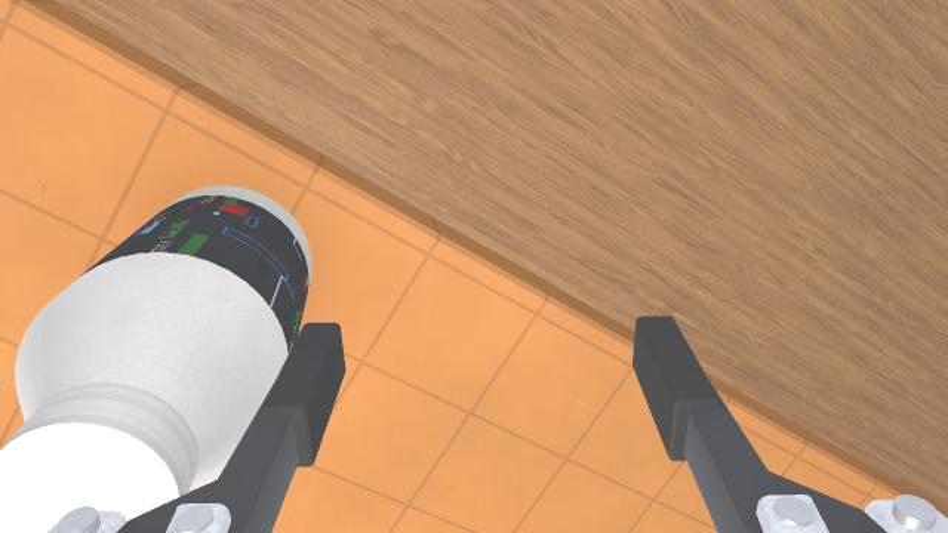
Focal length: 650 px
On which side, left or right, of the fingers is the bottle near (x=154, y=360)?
Should be left.
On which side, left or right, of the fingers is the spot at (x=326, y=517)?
Should be left.
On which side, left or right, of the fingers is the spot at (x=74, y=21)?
Should be left.
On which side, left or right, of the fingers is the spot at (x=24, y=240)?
Should be left.
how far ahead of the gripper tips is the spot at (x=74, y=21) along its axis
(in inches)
Roughly 4.0 inches.
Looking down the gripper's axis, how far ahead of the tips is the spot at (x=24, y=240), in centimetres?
It's 7.8 centimetres.
